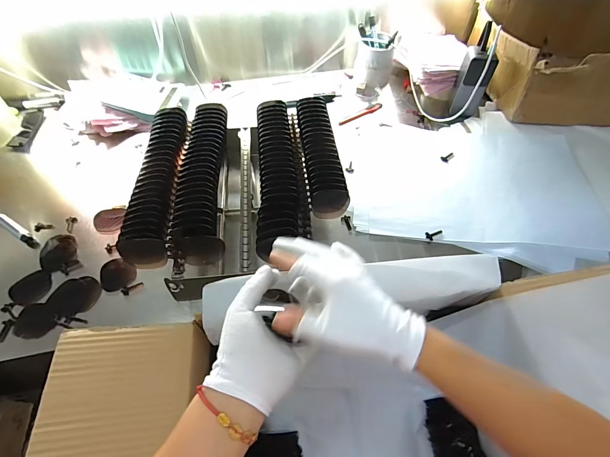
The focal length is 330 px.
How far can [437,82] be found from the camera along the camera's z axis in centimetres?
72.1

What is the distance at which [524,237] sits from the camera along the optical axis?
1.727 ft

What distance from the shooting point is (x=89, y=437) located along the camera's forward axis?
0.34 m

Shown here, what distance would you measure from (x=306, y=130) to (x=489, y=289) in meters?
0.35

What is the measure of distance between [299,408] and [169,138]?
0.45m

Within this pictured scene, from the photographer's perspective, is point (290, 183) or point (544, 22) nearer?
point (290, 183)

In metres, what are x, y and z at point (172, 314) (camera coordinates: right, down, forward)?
(-0.194, 0.126, 0.483)

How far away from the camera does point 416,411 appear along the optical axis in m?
0.45

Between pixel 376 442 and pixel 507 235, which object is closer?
pixel 376 442

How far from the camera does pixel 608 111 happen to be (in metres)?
0.68

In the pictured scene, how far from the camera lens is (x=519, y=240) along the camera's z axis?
0.52 meters

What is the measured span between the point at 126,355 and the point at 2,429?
258 mm

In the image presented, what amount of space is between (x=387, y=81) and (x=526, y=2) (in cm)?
37.2

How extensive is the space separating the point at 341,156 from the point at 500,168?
294 millimetres

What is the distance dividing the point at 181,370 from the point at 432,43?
88.1cm

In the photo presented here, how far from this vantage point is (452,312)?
0.47m

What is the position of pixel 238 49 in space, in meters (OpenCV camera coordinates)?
(-0.169, -0.454, 0.832)

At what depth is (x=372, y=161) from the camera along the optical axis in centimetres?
63.9

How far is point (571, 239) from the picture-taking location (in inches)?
20.57

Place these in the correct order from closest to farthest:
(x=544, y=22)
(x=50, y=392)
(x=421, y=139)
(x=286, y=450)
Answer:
(x=50, y=392), (x=286, y=450), (x=421, y=139), (x=544, y=22)

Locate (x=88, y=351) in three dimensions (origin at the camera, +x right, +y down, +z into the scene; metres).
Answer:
(-0.248, 0.141, 0.377)

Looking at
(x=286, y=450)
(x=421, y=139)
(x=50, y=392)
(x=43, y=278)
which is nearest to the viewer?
(x=50, y=392)

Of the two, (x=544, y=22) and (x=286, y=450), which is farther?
(x=544, y=22)
